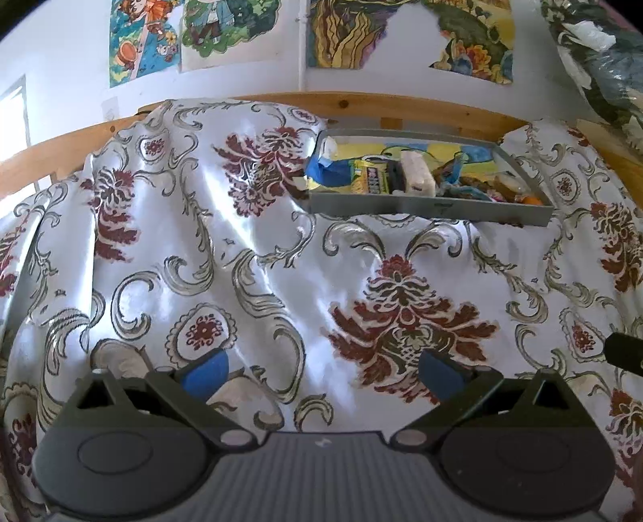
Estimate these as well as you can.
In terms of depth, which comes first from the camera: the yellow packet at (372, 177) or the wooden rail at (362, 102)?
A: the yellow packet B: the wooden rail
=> A: the yellow packet
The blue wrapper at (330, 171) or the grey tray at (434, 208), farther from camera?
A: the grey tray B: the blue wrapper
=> B: the blue wrapper
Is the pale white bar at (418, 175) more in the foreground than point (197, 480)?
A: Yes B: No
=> B: No
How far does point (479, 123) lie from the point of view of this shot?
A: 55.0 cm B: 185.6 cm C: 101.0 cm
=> A: 55.0 cm
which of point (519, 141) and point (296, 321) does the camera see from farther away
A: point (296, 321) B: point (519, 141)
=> B: point (519, 141)
